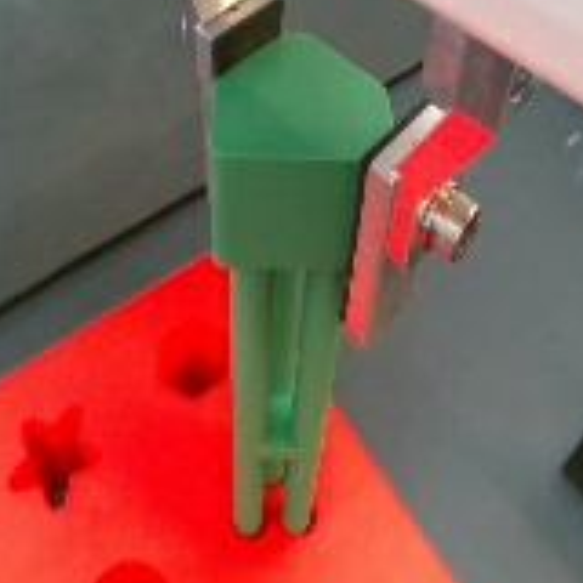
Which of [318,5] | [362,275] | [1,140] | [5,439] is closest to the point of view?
[362,275]

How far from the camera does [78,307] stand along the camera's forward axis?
34.3cm

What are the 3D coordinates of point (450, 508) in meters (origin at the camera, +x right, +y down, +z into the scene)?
(0.082, 0.085, 0.294)

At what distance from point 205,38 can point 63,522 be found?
163 mm

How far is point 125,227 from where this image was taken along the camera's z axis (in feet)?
1.211

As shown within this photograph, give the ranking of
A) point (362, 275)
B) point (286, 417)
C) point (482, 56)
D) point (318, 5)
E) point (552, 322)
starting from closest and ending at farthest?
1. point (482, 56)
2. point (362, 275)
3. point (286, 417)
4. point (552, 322)
5. point (318, 5)

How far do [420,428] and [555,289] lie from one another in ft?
0.428

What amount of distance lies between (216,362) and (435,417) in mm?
126

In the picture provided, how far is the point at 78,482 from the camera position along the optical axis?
0.763 feet

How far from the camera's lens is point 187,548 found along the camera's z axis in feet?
0.728

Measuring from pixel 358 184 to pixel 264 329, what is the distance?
0.048 metres

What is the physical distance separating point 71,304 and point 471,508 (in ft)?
0.810

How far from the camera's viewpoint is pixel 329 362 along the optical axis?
166mm

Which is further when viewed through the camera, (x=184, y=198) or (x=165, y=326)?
(x=184, y=198)

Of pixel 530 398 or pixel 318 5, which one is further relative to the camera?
pixel 318 5

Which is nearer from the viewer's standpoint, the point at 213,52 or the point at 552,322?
the point at 213,52

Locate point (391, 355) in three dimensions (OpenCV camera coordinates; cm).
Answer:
(5.9, 2.9, 34.2)

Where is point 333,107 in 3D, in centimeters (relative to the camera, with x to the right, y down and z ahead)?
(0.9, -3.1, 13.4)

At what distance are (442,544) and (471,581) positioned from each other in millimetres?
18

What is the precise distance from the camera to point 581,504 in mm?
300

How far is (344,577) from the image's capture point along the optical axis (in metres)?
0.221

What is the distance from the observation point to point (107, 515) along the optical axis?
22.6cm

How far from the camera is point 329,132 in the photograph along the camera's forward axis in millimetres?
129
